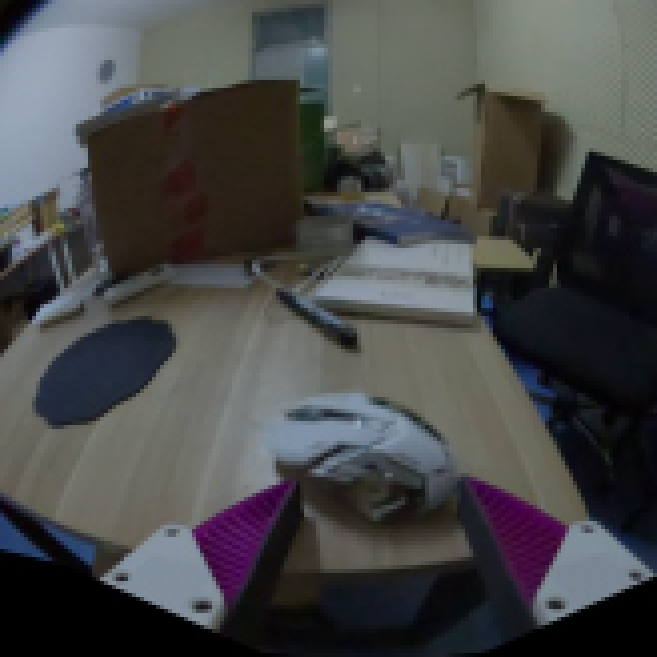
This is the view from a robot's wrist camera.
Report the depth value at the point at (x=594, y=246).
about 93.0 centimeters
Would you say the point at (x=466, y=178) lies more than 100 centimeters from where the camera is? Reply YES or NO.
YES
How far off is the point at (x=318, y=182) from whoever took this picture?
about 109.3 centimeters
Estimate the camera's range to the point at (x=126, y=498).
about 19.7 centimeters
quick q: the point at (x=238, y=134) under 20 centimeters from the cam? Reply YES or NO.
NO
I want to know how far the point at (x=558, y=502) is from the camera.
about 16.6 centimeters
